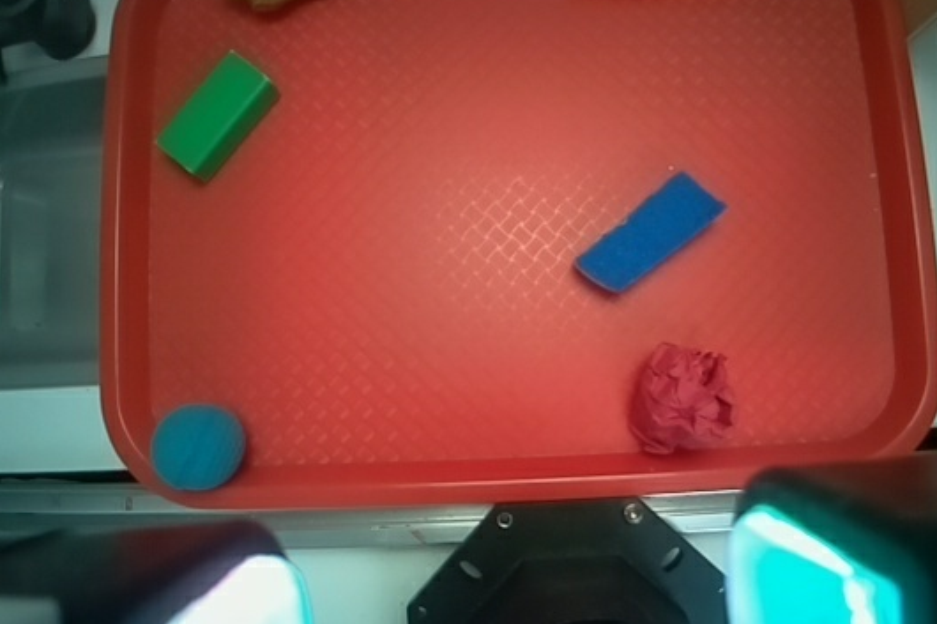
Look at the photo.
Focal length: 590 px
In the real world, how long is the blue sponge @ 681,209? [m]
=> Approximately 0.071 metres
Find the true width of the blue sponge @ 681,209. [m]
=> Approximately 0.027 metres
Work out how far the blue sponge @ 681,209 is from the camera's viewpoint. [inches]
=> Approximately 11.1 inches
